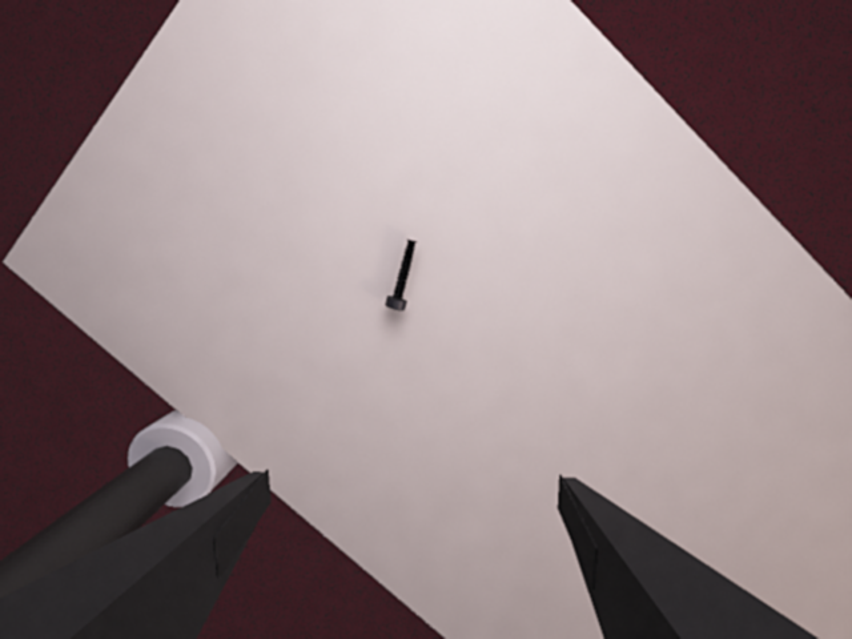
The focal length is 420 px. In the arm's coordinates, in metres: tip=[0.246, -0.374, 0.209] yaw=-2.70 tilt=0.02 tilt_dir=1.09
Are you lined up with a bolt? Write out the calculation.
Bolt: pixel (402, 278)
Spot straight below the gripper: (440, 318)
Error right in the picture ~ -0.033 m
Error up in the picture ~ 0.038 m
Picture right, in the arm's axes = (cos(yaw), sin(yaw)) = (cos(-2.70), sin(-2.70)) = (-0.904, -0.427)
Picture up, in the arm's axes = (-sin(yaw), cos(yaw)) = (0.427, -0.904)
Move = error right * picture right + error up * picture up = -0.033 * (-0.904, -0.427) + 0.038 * (0.427, -0.904) = (0.046, -0.020) m
Goal = tip + move = (0.246, -0.374) + (0.046, -0.020) = (0.292, -0.394) m
Length of the move = sqrt(0.046**2 + (-0.020)**2) = 0.050 m
Lined up (within 0.02 m)? 0.050 >= 0.02, so no
